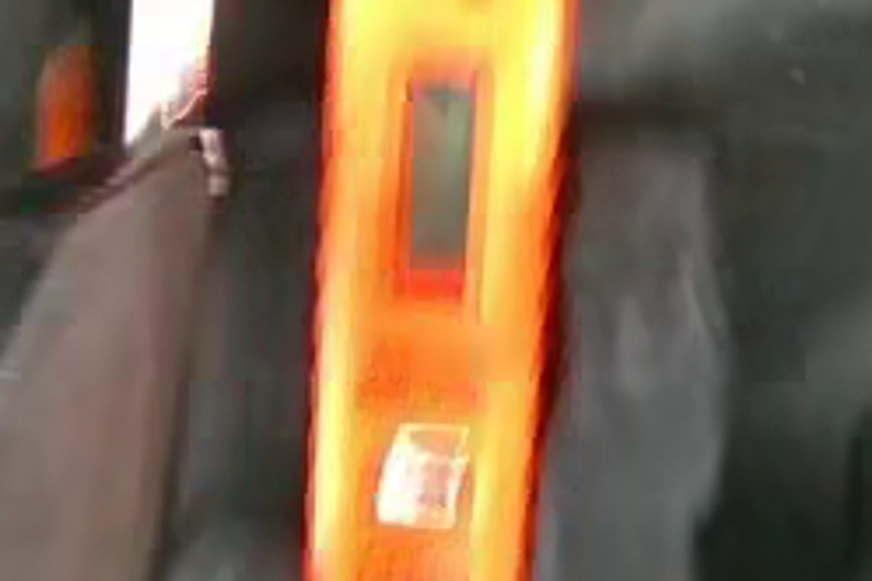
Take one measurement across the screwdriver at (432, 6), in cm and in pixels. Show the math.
Actual size ≈ 1.7 cm
Opposite edges: (335, 2), (573, 14)
Apparent size = √((573 − 335)² + (14 − 2)²) = 238 px
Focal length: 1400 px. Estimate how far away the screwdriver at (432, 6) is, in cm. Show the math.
Distance from the camera = focal length × actual size ÷ apparent size = 1400 × 1.7 ÷ 238 = 10.0 cm
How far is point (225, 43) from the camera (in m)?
0.10
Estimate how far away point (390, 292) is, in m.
0.10
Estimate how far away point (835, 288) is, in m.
0.12
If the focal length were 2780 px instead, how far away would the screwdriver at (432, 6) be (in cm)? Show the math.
Distance from the camera = focal length × actual size ÷ apparent size = 2780 × 1.7 ÷ 238 = 19.9 cm
